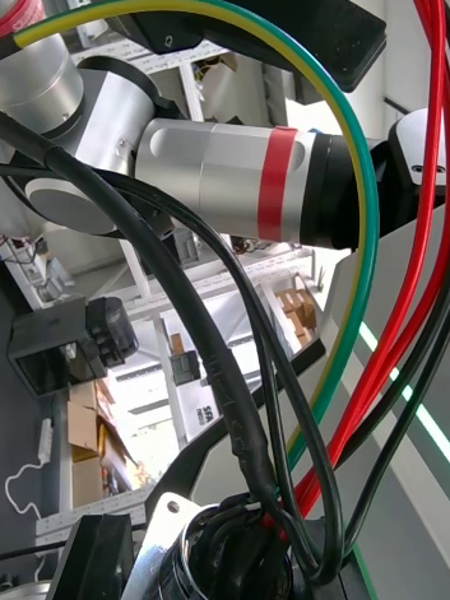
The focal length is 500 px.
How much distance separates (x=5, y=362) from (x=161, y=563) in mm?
2750

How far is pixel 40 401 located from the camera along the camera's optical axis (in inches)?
113.92

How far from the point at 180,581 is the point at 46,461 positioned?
2881 mm

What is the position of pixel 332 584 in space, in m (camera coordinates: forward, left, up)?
(0.082, -0.018, -0.047)

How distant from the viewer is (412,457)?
0.171m

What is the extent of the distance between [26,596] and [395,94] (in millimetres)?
3360

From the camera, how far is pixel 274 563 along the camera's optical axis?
8.6cm

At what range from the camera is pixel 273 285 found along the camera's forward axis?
3.313 meters

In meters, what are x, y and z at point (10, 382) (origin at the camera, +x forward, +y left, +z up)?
(2.594, 1.117, -0.434)

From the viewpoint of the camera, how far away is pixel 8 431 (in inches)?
95.65

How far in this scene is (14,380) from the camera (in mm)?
2639

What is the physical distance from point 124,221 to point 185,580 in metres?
0.063

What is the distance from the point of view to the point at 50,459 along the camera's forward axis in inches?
107.16

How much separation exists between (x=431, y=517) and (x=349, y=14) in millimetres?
158

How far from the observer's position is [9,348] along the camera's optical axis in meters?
2.749

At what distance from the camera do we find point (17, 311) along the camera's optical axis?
114.83 inches

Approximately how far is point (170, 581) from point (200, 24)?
0.160 meters

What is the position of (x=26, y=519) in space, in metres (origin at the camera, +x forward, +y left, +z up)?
(2.394, 0.964, -1.066)
